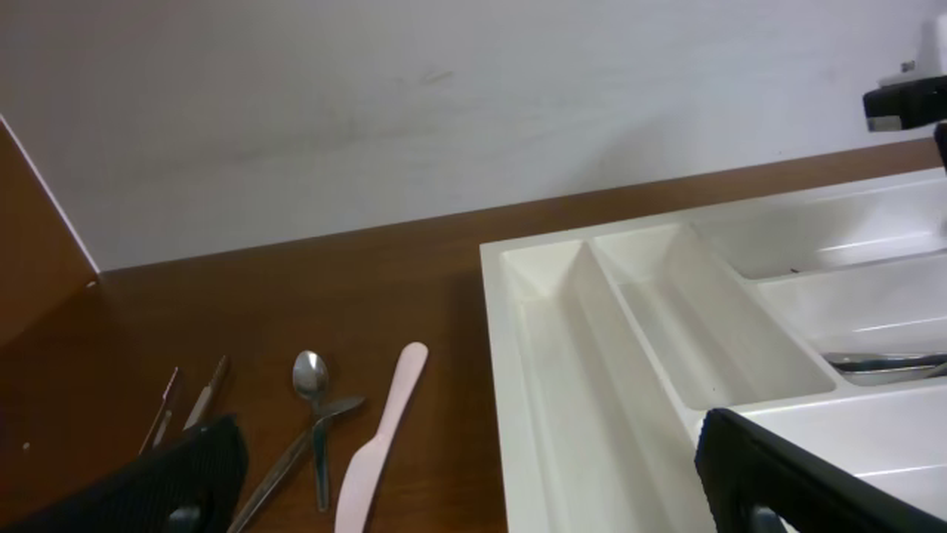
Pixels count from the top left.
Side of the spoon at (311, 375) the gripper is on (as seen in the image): right
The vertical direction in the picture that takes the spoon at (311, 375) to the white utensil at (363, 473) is down.
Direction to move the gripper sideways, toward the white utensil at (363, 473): left.
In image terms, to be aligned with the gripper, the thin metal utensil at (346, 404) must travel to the right.
